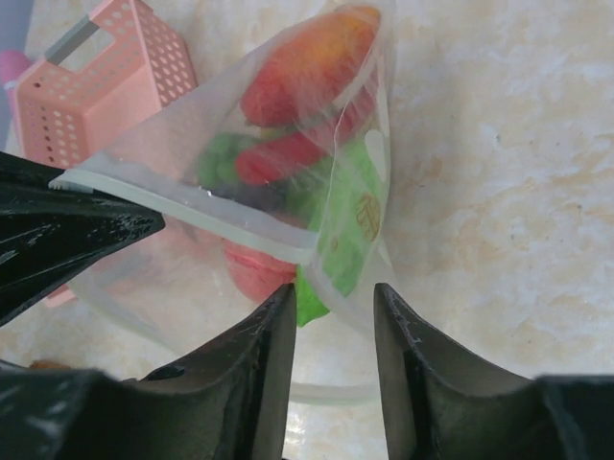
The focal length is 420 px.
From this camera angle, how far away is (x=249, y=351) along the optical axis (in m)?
0.09

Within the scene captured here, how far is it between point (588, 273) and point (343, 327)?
0.20 metres

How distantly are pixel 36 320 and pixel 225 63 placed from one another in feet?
1.40

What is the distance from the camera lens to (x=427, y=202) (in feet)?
1.15

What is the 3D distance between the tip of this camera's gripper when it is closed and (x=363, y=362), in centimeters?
23.5

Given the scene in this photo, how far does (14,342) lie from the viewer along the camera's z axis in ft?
2.00

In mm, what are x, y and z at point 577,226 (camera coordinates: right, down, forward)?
(203, -3, 293)

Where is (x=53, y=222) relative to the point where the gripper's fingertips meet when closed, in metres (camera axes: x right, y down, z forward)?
(-0.097, -0.024, 0.001)

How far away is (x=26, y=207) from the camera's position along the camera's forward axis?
0.459 feet

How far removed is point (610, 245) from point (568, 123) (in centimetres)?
10.0

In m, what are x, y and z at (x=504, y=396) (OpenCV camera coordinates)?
(0.019, 0.016, 0.039)

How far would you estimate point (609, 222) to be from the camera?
0.926ft

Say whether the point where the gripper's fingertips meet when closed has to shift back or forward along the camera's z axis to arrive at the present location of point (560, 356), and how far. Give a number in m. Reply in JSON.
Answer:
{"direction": "forward", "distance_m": 0.138}

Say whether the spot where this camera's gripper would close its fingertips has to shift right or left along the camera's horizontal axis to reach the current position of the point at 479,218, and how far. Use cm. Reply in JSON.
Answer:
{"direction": "right", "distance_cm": 13.1}

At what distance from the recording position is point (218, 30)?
1.649ft

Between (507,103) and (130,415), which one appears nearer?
(130,415)

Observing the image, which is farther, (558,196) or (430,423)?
(558,196)

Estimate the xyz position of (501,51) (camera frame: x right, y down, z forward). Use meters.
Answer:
(0.165, -0.152, 0.338)

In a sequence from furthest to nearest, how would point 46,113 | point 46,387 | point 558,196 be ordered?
point 46,113
point 558,196
point 46,387

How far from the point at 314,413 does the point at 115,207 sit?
290mm

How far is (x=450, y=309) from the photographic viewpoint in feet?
1.08

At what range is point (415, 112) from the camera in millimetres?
368

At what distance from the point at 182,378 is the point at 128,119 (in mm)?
553

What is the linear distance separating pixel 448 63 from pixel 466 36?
2.8cm

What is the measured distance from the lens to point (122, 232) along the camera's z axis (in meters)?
0.17

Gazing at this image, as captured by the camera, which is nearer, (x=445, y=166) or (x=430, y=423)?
(x=430, y=423)

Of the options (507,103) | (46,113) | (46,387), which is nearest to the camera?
(46,387)
